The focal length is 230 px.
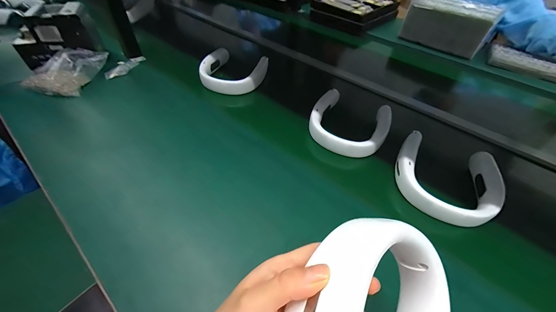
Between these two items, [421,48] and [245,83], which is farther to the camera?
[421,48]

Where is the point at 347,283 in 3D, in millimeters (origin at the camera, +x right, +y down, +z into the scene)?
(44, 81, 147)

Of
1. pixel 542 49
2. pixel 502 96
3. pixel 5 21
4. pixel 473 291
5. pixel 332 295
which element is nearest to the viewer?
pixel 332 295

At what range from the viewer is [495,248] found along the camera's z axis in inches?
15.90

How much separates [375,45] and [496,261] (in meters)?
1.105

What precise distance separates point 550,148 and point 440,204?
4.795 feet

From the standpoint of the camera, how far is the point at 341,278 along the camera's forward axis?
0.149 meters

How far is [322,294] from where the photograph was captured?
14.5cm

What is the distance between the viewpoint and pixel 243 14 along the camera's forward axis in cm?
228.8

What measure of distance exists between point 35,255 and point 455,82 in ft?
5.357

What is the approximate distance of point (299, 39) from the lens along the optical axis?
149.3 cm

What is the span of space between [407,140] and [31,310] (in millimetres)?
1023

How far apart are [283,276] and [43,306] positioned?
2.739ft

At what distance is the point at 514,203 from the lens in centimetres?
145.7

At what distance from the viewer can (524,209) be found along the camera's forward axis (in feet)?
4.645

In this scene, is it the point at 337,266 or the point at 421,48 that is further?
the point at 421,48

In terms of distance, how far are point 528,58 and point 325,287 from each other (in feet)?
4.475

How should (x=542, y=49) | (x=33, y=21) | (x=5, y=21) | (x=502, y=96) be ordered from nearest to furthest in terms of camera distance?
(x=33, y=21), (x=5, y=21), (x=542, y=49), (x=502, y=96)

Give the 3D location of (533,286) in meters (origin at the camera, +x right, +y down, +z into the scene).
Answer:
(0.384, 0.197, 0.353)

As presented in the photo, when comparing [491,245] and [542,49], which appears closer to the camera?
[491,245]

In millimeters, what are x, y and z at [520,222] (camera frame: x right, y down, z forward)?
(1459, 399, 1411)

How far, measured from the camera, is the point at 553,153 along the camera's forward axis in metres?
1.268

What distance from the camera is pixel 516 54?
3.199ft
